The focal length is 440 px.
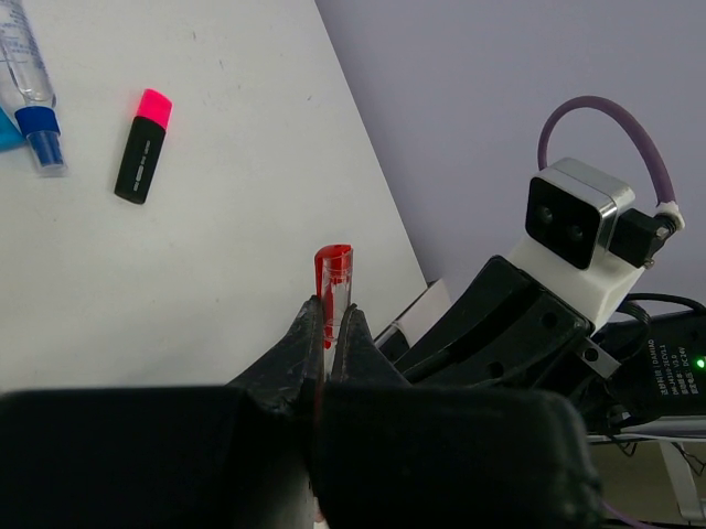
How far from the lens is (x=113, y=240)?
0.330 meters

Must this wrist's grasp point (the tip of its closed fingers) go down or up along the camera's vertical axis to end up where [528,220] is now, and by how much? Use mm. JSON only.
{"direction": "up", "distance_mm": 41}

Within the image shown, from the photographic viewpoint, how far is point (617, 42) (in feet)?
1.781

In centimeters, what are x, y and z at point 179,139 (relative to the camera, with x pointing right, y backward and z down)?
(-16.2, -40.3, -12.1)

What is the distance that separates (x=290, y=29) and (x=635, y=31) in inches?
17.52

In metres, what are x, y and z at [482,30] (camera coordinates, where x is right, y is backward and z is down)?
(0.185, -0.613, -0.340)

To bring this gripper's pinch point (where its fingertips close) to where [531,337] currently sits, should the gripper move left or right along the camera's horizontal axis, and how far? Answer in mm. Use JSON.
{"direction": "right", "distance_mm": 86}

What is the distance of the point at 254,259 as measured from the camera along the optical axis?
439 millimetres

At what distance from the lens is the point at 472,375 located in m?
0.191

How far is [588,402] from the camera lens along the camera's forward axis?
0.277 m

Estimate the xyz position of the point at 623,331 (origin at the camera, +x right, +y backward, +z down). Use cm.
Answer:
(15.6, -24.7, 3.6)

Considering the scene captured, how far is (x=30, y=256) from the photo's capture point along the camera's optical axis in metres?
0.283

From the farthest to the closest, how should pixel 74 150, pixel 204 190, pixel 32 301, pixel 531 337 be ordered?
pixel 204 190 → pixel 74 150 → pixel 32 301 → pixel 531 337

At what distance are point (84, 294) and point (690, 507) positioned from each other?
89.4 centimetres

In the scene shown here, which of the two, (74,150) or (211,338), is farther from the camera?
(211,338)

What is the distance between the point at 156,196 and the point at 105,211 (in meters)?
0.047

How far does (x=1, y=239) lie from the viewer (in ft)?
0.895

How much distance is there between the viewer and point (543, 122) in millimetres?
610

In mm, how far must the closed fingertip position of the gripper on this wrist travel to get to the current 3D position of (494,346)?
87

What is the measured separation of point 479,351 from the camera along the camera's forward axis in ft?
0.683

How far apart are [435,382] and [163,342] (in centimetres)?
23.8

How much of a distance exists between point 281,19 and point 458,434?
0.670 meters

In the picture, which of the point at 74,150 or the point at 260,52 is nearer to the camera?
the point at 74,150

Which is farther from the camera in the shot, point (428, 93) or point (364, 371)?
point (428, 93)

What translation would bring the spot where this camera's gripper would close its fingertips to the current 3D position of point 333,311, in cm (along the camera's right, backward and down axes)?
(0.0, 1.1, -0.3)

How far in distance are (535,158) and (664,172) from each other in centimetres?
45.2

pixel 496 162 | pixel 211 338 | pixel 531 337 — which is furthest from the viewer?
pixel 496 162
